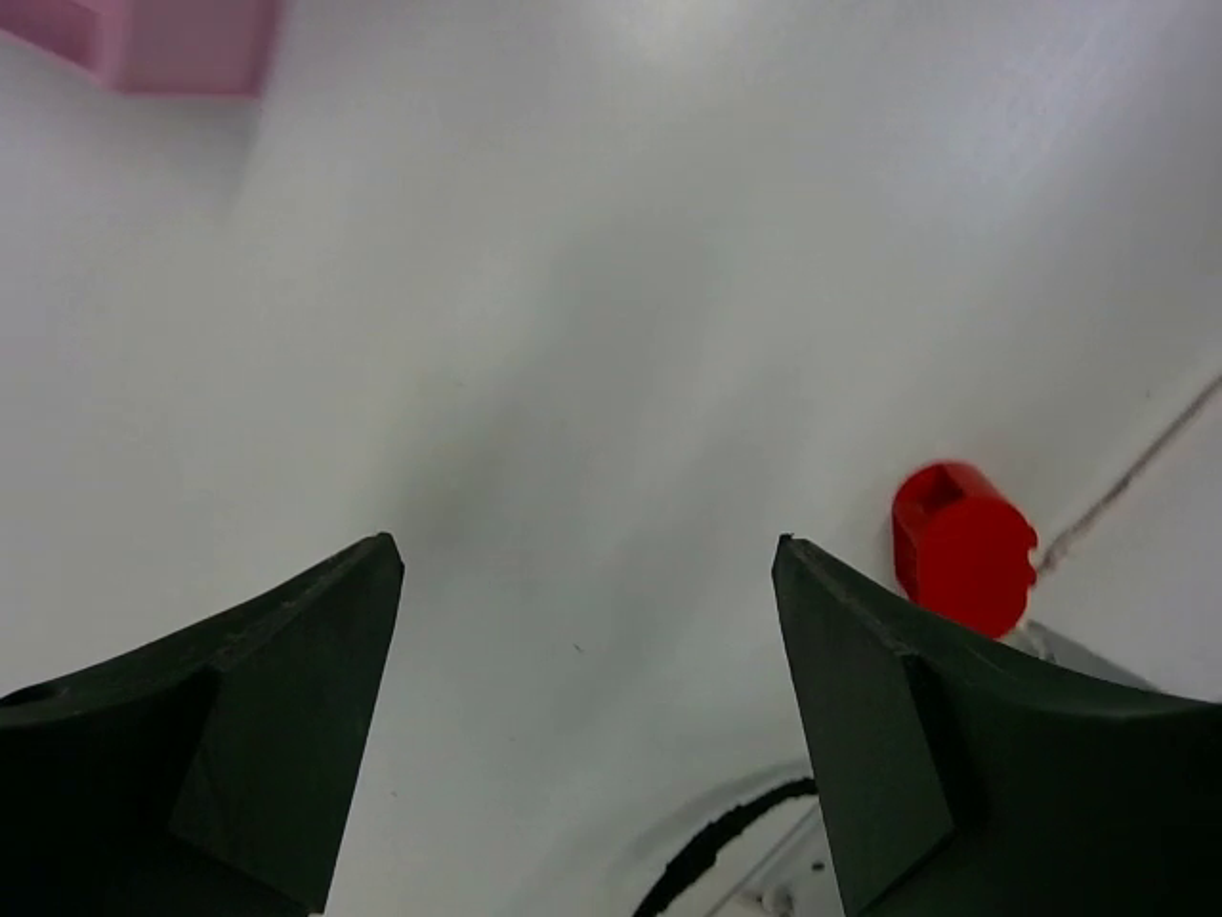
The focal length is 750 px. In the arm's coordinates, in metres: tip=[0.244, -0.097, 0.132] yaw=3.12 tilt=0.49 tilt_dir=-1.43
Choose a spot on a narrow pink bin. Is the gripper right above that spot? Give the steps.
Narrow pink bin: at (138, 46)
Going straight down, the gripper lands at: (627, 374)
Gap right in the image ≈ -0.108 m
Gap up in the image ≈ 0.098 m
Image right, in the arm's axes = (cos(yaw), sin(yaw)) = (cos(3.12), sin(3.12)) = (-1.000, 0.022)
Image up, in the arm's axes = (-sin(yaw), cos(yaw)) = (-0.022, -1.000)
Move = gap right · image right + gap up · image up = -0.108 · (-1.000, 0.022) + 0.098 · (-0.022, -1.000) = (0.106, -0.100) m
Goal = tip + move = (0.244, -0.097) + (0.106, -0.100) = (0.350, -0.197) m
Length of the move = √(0.106² + (-0.100)²) = 0.146 m
Lined up (within 0.02 m)? 0.146 ≥ 0.02, so no
